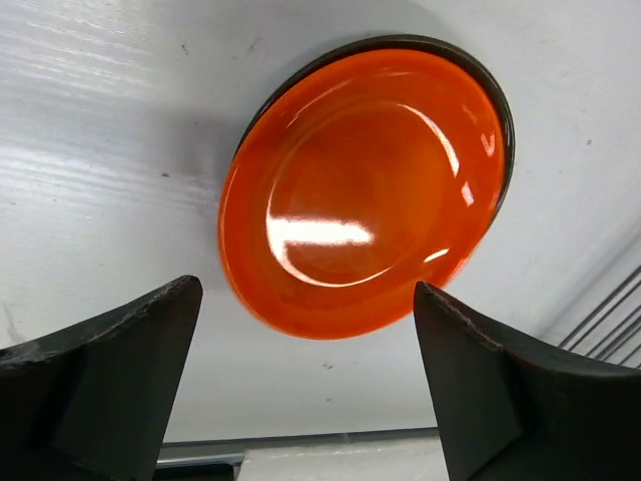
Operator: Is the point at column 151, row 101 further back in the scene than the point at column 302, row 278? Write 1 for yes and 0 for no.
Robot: 0
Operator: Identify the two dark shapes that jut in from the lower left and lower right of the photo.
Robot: They are the fingers of a gripper.
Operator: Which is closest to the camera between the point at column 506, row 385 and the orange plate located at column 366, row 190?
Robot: point at column 506, row 385
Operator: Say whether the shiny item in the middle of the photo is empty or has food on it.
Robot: Empty
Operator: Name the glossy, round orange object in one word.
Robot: Plate
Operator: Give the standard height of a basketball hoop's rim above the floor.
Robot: 10 feet (about 3.05 m)
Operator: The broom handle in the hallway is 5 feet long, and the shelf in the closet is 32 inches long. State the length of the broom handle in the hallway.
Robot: The broom handle is 5 feet long.
